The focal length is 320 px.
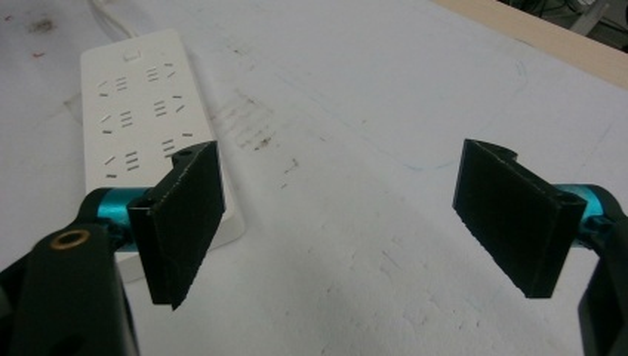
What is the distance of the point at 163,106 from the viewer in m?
0.244

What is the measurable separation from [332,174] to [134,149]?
0.461 ft

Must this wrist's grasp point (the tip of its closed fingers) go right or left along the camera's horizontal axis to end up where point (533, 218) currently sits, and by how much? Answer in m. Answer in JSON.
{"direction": "right", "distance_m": 0.045}

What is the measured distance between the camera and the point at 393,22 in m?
0.343

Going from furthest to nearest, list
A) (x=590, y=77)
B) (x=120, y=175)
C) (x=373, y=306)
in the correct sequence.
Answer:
1. (x=590, y=77)
2. (x=120, y=175)
3. (x=373, y=306)

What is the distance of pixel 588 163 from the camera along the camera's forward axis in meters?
0.237

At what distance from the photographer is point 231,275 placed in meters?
0.201

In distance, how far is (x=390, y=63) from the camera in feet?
1.005

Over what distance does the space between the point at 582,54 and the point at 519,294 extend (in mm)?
267

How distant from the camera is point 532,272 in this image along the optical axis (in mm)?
80

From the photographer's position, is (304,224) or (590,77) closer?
(304,224)

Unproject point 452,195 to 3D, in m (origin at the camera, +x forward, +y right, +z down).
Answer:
(0.227, 0.098, 0.012)

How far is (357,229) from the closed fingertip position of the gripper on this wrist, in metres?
0.109

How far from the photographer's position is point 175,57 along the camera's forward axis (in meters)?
0.276

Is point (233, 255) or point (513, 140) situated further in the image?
point (513, 140)

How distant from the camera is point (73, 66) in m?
0.321

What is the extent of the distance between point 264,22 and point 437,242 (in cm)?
28.8

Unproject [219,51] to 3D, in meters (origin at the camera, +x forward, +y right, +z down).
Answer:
(0.326, -0.095, -0.128)

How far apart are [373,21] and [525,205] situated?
0.316m

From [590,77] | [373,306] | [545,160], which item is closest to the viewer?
[373,306]

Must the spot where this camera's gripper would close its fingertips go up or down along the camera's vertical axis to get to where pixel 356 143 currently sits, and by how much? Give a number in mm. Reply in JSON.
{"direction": "up", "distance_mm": 34}

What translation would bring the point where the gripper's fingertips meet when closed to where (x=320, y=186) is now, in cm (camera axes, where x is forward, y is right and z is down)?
(12.2, -0.4, 0.0)

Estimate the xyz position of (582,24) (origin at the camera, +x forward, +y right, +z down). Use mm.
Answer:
(1272, 1070, -608)

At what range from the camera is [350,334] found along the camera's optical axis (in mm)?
181

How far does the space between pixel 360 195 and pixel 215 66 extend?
19.6cm

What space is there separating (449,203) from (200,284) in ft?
0.567

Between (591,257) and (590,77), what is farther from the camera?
(590,77)
